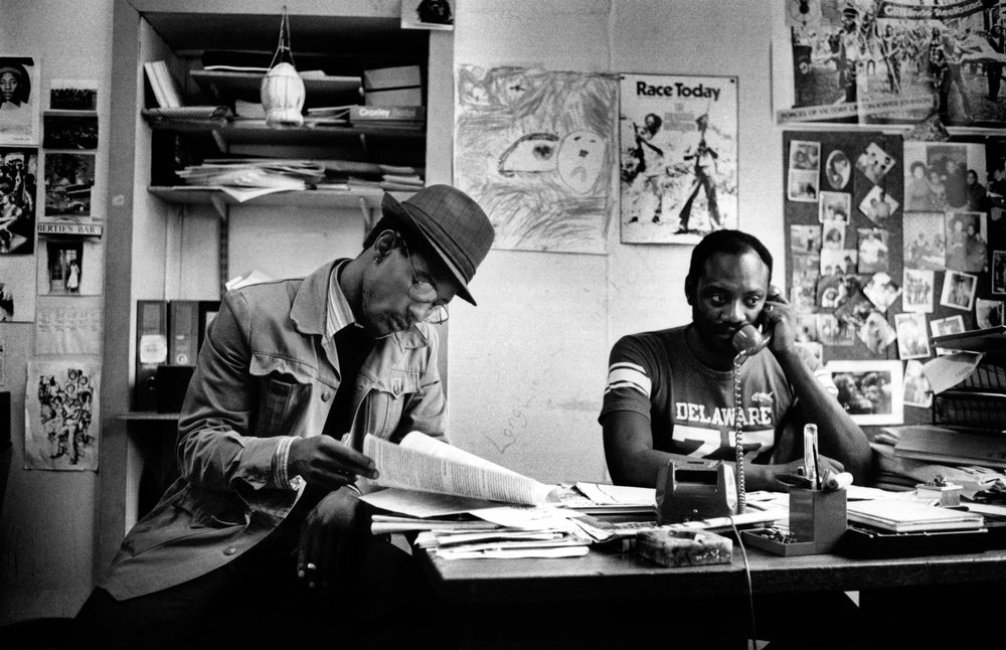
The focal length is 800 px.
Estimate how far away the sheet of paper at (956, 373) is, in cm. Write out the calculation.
Edge pixels: (925, 379), (982, 356)
True size: about 15.1 cm
Apparent size = sqrt((982 - 925)^2 + (379 - 356)^2) = 61 px
Depth = focal length * true size / apparent size = 800 * 15.1 / 61 = 198.0 cm
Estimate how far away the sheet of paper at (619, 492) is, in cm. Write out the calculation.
Edge pixels: (577, 490), (655, 497)
True size: about 17.1 cm
Apparent size = sqrt((655 - 577)^2 + (497 - 490)^2) = 78 px
Depth = focal length * true size / apparent size = 800 * 17.1 / 78 = 175.4 cm
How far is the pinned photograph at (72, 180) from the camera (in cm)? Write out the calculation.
Edge pixels: (69, 152), (69, 216)
True size: about 25.0 cm
Apparent size = 216 - 152 = 64 px
Depth = focal length * true size / apparent size = 800 * 25.0 / 64 = 312.5 cm
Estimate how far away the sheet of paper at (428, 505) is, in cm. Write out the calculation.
Edge pixels: (368, 493), (487, 508)
True size: about 22.1 cm
Apparent size = sqrt((487 - 368)^2 + (508 - 493)^2) = 120 px
Depth = focal length * true size / apparent size = 800 * 22.1 / 120 = 147.3 cm
